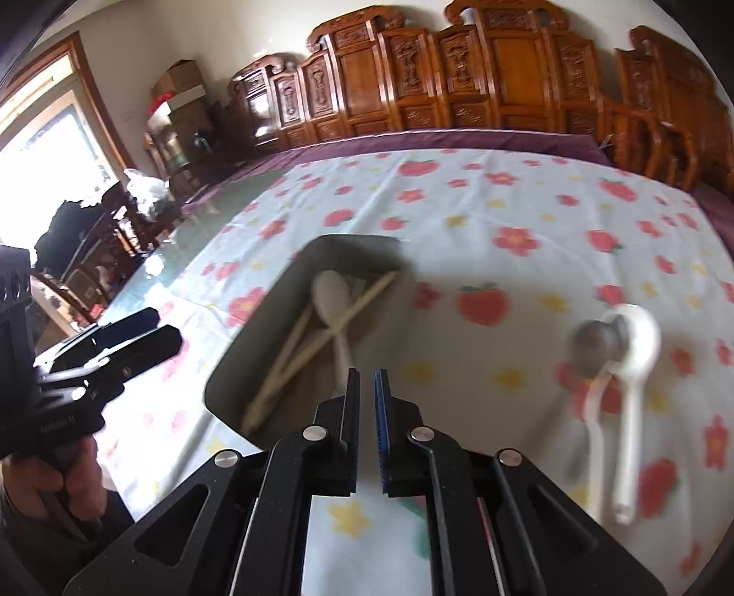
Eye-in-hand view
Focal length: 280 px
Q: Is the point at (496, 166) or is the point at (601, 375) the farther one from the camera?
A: point at (496, 166)
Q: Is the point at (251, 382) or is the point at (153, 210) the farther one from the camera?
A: point at (153, 210)
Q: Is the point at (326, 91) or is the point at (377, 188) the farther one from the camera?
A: point at (326, 91)
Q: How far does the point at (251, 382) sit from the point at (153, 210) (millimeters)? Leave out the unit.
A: 1787
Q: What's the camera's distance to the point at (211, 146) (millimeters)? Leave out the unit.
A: 1387
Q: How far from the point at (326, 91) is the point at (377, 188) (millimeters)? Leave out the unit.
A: 1108
